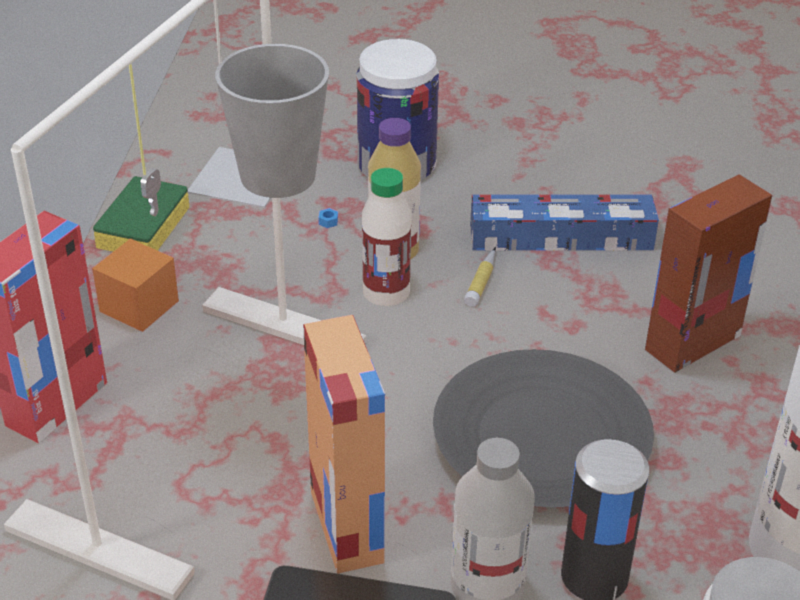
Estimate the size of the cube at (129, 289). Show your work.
True size ≈ 8.6 cm
Edge pixels: (103, 312), (169, 256)
Size in the image = √((169 - 103)² + (312 - 256)²) = 87 px
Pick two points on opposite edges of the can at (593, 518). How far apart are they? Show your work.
True size ≈ 5.2 cm
Edge pixels: (568, 515), (638, 525)
Size in the image = √((638 - 568)² + (525 - 515)²) = 71 px
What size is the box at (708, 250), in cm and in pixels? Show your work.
True size ≈ 17.9 cm
Edge pixels: (682, 368), (725, 181)
Size in the image = √((725 - 682)² + (368 - 181)²) = 192 px
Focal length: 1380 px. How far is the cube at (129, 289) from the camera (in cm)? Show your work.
Distance from the camera = focal length · true size / size in the image = 1380 · 8.6 / 87 = 136.4 cm
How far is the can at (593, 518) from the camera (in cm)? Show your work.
Distance from the camera = focal length · true size / size in the image = 1380 · 5.2 / 71 = 101.1 cm
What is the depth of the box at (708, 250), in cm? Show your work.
Distance from the camera = focal length · true size / size in the image = 1380 · 17.9 / 192 = 128.7 cm
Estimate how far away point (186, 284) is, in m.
1.35
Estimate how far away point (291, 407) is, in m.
1.23
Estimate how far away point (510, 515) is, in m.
0.99
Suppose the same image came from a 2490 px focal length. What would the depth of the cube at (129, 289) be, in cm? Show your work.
Distance from the camera = focal length · true size / size in the image = 2490 · 8.6 / 87 = 246.1 cm
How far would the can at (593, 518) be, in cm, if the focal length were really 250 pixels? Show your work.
Distance from the camera = focal length · true size / size in the image = 250 · 5.2 / 71 = 18.3 cm
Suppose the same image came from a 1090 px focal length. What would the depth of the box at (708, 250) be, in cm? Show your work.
Distance from the camera = focal length · true size / size in the image = 1090 · 17.9 / 192 = 101.6 cm
